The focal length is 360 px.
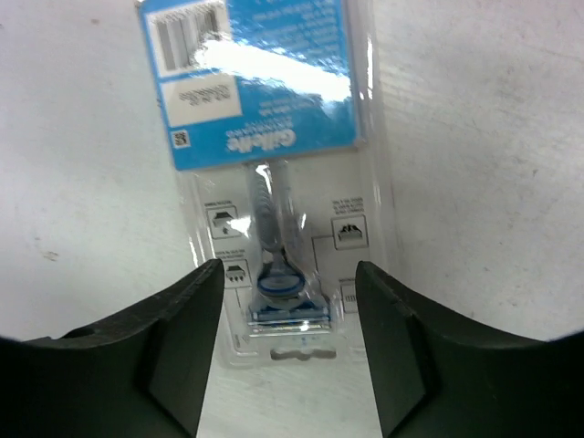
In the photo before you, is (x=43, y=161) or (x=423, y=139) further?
(x=43, y=161)

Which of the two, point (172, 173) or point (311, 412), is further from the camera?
point (311, 412)

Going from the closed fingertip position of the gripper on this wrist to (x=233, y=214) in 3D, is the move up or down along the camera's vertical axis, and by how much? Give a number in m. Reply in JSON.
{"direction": "up", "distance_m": 0.020}

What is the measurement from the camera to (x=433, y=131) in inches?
6.20

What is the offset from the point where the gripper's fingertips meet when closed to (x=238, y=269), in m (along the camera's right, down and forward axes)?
(-0.024, 0.009, 0.041)

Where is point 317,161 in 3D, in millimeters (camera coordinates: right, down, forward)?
(13, -27, 169)

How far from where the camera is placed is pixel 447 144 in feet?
0.519

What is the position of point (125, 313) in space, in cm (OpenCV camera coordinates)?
(-4.1, 2.4, 8.9)

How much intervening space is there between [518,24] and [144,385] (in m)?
0.179

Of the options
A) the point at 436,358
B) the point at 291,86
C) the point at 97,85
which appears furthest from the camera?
the point at 97,85

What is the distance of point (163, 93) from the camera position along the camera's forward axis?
150 millimetres

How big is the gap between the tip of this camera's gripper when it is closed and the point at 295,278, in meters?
0.023

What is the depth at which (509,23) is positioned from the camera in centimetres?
14.2

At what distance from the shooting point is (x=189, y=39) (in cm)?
14.3

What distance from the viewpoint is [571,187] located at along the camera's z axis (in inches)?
6.10

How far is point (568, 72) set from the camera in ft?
0.471

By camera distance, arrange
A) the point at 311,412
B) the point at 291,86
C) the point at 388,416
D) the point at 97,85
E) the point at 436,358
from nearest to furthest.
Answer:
1. the point at 436,358
2. the point at 388,416
3. the point at 291,86
4. the point at 97,85
5. the point at 311,412

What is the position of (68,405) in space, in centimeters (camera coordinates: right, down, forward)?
(-3.4, 2.9, 5.4)

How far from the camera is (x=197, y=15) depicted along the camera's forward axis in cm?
14.1

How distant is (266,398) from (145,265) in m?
0.104

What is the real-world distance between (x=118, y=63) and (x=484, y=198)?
7.19 inches

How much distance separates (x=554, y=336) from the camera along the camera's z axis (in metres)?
0.174

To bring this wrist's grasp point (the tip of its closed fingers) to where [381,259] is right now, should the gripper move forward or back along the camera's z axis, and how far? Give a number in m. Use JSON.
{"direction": "forward", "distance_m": 0.028}

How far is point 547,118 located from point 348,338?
0.138 meters

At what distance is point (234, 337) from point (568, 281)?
0.170 metres

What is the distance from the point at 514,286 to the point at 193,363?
150mm
